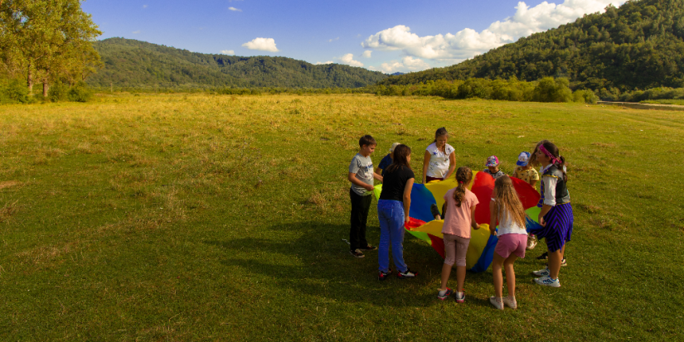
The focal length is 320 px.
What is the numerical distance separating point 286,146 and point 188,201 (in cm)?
795

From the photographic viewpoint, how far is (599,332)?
4.05m

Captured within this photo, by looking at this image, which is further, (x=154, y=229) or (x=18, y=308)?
(x=154, y=229)

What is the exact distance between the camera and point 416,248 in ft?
20.8

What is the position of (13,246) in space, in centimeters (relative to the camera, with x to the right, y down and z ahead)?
(-637, 146, 621)

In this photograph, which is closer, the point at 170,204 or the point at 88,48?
the point at 170,204

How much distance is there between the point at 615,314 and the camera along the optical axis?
439 cm

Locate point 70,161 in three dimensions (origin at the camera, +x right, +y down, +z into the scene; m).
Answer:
(-10.93, -0.40, 12.85)

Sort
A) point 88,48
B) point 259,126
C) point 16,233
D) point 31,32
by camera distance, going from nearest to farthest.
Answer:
point 16,233 < point 259,126 < point 31,32 < point 88,48

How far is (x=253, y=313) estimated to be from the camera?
4.39 m

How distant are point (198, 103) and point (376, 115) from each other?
2121 cm

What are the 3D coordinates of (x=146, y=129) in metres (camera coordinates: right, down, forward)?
(-12.12, -2.57, 19.81)

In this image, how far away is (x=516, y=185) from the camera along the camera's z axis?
573 cm

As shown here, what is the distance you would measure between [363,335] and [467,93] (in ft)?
219

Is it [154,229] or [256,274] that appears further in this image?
[154,229]

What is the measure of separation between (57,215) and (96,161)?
609 cm

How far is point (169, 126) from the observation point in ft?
70.5

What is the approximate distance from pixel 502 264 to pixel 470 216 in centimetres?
75

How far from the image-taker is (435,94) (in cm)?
7469

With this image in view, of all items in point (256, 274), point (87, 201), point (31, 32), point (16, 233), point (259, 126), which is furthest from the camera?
point (31, 32)

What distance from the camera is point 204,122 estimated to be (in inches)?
894

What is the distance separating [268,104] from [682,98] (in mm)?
83314

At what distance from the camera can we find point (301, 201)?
9016 mm
